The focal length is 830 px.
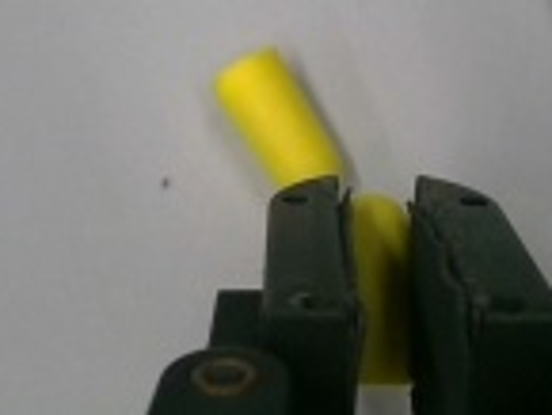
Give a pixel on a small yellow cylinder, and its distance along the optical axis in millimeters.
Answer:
(382, 298), 95 millimeters

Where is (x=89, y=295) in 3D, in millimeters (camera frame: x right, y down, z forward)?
(-30, 14, 133)

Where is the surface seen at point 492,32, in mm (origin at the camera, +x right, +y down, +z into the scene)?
(36, -29, 135)

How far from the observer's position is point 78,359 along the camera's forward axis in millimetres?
131

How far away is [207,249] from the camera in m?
0.132

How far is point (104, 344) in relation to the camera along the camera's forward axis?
0.429 feet

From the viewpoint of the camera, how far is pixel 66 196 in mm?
136

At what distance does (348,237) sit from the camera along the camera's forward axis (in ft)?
0.292

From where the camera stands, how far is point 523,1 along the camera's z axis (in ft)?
0.446

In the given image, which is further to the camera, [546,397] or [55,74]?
[55,74]

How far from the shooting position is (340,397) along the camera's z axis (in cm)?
7.4

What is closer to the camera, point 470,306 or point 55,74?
point 470,306

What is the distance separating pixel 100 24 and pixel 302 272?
7.9cm

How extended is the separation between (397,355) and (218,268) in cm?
4.5

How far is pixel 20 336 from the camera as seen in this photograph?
132 millimetres

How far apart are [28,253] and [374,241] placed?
63 mm
